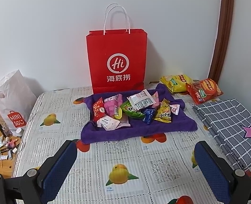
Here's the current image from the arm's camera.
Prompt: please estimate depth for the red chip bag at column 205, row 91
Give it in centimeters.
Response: 59.8 cm or so.

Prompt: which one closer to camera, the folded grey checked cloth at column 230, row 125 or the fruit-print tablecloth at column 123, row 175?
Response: Closer: the fruit-print tablecloth

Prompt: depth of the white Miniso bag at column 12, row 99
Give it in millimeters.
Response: The camera is 511 mm from the white Miniso bag at column 12, row 99.

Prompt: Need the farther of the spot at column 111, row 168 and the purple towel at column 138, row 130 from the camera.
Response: The purple towel at column 138, row 130.

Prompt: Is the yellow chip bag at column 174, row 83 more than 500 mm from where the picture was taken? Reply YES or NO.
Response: YES

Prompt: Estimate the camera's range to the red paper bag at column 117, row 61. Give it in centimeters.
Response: The red paper bag at column 117, row 61 sits about 54.5 cm away.

